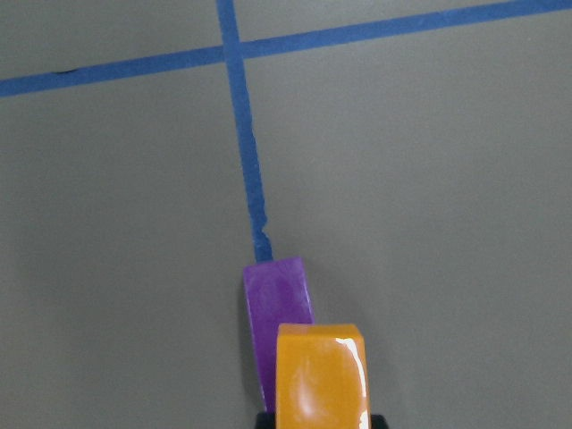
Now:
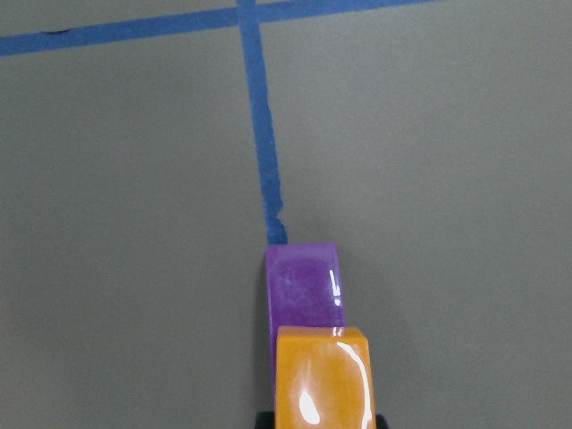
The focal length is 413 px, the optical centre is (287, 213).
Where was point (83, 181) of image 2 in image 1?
[92, 203]
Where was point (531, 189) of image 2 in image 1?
[487, 201]
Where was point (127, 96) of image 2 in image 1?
[128, 127]
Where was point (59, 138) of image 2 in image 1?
[70, 165]
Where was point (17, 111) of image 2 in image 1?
[32, 142]
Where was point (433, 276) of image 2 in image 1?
[401, 280]
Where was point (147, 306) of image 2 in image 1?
[150, 311]
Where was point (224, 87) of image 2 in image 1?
[214, 117]
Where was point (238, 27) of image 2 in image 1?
[224, 63]
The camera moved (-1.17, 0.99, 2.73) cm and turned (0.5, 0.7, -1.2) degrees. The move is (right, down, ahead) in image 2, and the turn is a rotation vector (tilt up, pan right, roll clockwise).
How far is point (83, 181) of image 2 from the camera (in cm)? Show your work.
Match in image 1: (92, 203)
Lens distortion: small
Without the rotation = (92, 203) rotated by (-0.5, -0.7, 1.2) degrees = (86, 202)
Parallax in y = 202 - 181 = 21 px
Pixels from centre = 202 - 213 = -11 px
Depth = (focal length * move down - pixels from centre * move ahead) / parallax = (413 * 0.99 - (-11) * 2.73) / 21 = (408.87 - (-30.03)) / 21 = 438.9 / 21 = 20.9 cm
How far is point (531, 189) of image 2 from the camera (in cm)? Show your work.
Match in image 1: (487, 201)
Lens distortion: small
Without the rotation = (487, 201) rotated by (-0.5, -0.7, 1.2) degrees = (481, 209)
Parallax in x = 481 - 531 = -50 px
Pixels from centre = 481 - 287 = 194 px
Depth = (focal length * move right - pixels from centre * move ahead) / parallax = (413 * (-1.17) - 194 * 2.73) / (-50) = (-483.21 - 529.62) / (-50) = -1012.83 / (-50) = 20.3 cm
